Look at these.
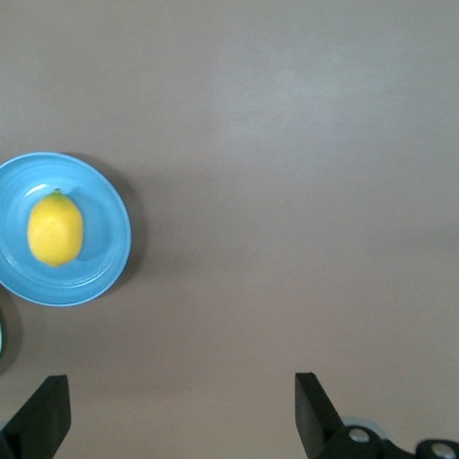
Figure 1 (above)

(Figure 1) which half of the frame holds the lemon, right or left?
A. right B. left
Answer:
B. left
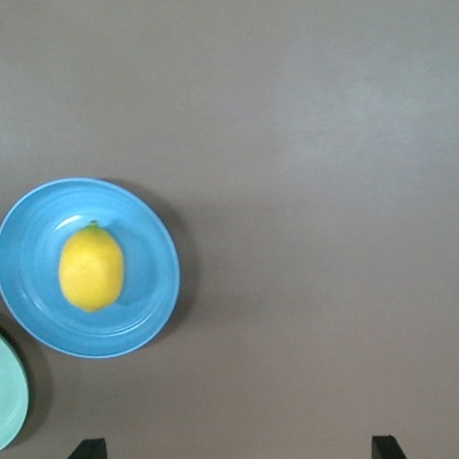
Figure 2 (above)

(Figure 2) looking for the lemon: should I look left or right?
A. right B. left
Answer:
B. left
